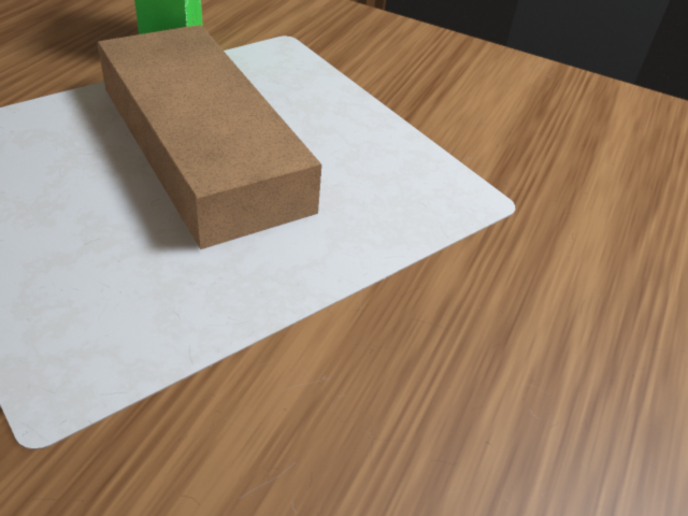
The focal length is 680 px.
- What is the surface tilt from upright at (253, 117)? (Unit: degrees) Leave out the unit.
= 90
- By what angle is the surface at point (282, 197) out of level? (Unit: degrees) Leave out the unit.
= 90
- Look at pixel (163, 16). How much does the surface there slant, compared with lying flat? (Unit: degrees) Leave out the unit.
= 90
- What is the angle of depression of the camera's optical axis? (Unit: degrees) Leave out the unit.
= 44
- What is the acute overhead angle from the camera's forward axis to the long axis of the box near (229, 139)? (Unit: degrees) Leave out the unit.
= 35
